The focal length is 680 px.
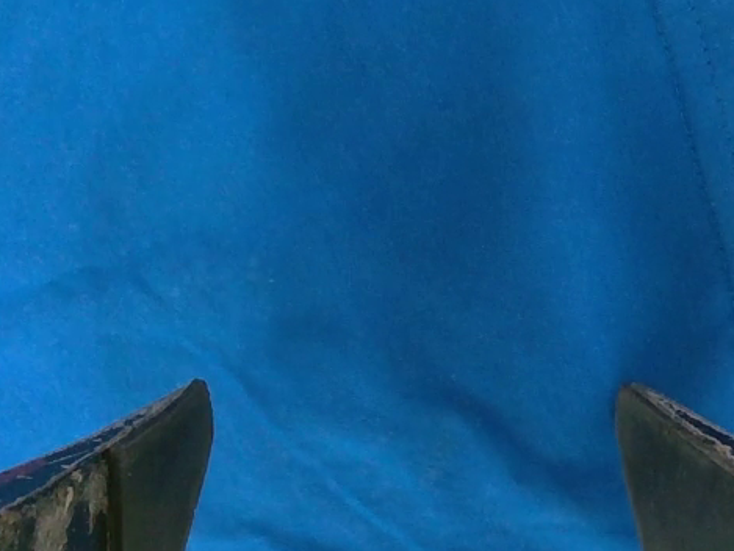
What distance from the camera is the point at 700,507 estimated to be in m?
0.099

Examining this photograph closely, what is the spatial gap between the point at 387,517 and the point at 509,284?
0.069m

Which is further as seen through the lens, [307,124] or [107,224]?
[107,224]

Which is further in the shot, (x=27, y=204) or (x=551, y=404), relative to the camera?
(x=27, y=204)

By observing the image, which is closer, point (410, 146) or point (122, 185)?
point (410, 146)

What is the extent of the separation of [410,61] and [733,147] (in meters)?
0.066

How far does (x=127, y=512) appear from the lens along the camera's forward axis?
0.108 m

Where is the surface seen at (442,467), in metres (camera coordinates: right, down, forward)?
(0.018, 0.046, 0.161)

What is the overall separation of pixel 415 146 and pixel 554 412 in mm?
67

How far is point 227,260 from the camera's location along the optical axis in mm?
164

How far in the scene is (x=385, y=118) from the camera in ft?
0.476

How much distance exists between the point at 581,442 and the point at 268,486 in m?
0.081

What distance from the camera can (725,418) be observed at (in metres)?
0.138

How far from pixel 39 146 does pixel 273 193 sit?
0.061 meters

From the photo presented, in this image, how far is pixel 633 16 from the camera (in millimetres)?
126

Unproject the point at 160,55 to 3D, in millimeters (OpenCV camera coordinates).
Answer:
(-45, -49, 157)

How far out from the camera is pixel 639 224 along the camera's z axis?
0.135m

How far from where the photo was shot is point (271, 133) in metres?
0.154

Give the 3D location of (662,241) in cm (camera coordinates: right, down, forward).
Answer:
(6.1, -0.7, 13.4)

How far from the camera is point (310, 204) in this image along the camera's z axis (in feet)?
0.508

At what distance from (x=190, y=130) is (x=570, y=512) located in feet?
0.410
